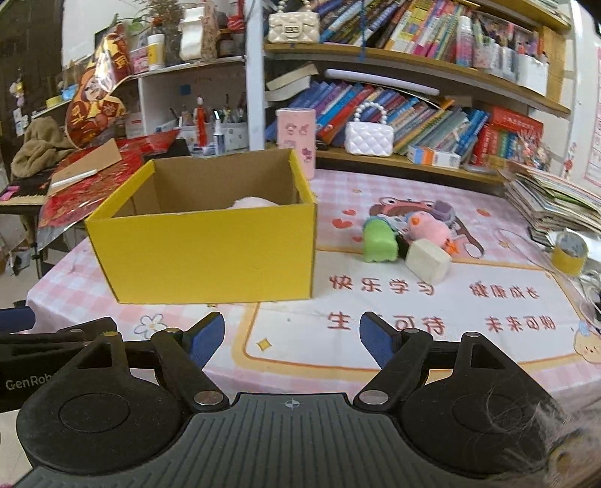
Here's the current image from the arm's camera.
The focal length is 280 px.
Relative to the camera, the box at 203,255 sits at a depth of 265 mm.
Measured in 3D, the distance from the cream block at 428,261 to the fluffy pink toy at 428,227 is 64 mm.
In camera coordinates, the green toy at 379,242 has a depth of 355 mm.
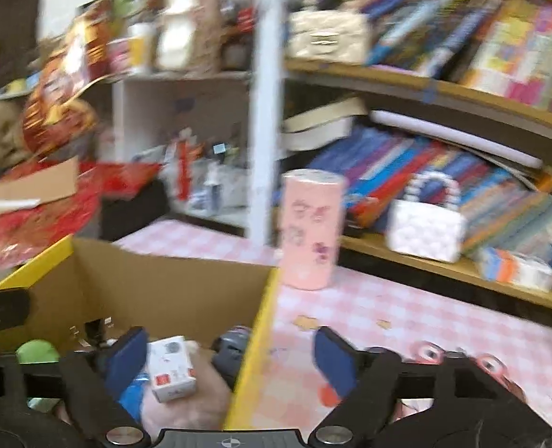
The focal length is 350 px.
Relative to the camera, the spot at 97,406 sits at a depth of 58 mm.
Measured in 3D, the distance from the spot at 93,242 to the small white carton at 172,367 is 185 mm.
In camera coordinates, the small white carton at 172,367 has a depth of 232 mm.
